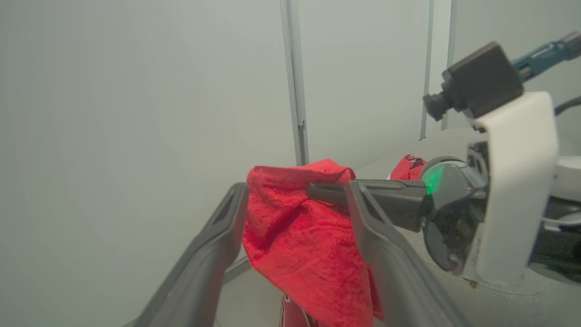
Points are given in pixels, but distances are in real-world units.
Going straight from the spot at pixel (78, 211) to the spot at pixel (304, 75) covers thirty inches.
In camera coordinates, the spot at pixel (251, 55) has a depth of thirty inches.
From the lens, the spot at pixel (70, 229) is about twenty-two inches away.
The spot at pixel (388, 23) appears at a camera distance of forty-four inches.
